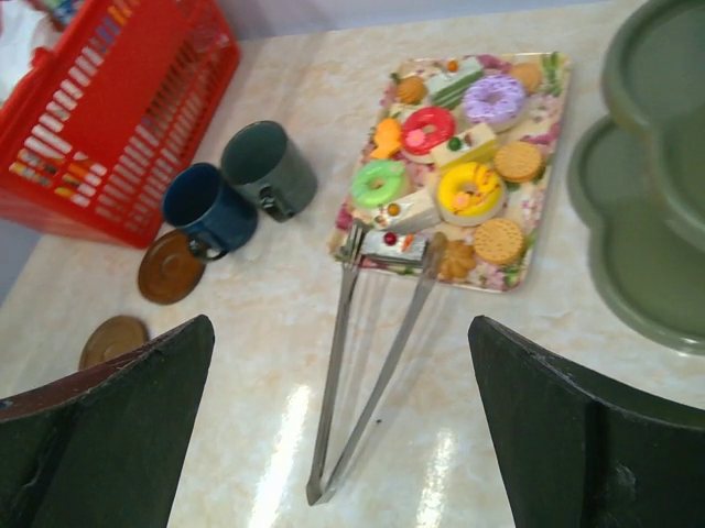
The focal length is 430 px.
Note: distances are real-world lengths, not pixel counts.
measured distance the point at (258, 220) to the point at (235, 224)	4.8 cm
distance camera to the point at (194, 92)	64.3 cm
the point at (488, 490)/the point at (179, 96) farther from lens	the point at (179, 96)
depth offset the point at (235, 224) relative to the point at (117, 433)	43.6 cm
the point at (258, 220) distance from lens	56.6 cm
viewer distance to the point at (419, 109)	49.3 cm
